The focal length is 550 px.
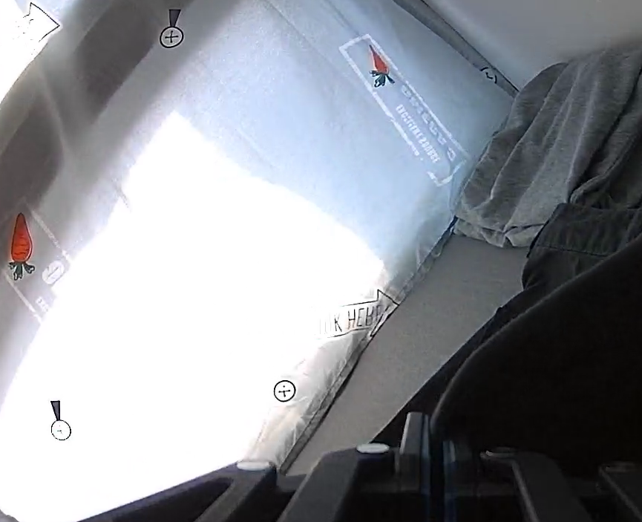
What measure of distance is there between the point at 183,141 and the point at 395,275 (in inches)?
12.55

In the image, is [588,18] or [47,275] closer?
[588,18]

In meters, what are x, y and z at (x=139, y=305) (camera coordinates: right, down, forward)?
(-0.222, 0.051, 0.647)

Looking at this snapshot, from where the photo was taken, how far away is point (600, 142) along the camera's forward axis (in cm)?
44.2

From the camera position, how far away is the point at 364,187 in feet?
2.27

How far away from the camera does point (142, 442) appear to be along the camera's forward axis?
2.177 ft

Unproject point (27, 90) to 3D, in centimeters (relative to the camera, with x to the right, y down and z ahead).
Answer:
(-36.4, -20.2, 58.1)

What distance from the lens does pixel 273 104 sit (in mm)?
654

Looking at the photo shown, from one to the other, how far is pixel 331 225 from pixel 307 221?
0.101 ft

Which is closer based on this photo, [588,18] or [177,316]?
[588,18]

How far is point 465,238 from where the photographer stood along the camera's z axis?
66.4cm

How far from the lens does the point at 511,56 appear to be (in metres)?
0.66

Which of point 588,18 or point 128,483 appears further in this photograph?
point 128,483

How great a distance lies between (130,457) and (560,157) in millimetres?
621

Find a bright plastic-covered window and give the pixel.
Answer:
(132,218)

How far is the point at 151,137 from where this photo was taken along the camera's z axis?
2.057 feet

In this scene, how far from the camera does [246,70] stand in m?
0.64

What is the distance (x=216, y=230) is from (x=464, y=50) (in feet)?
1.31
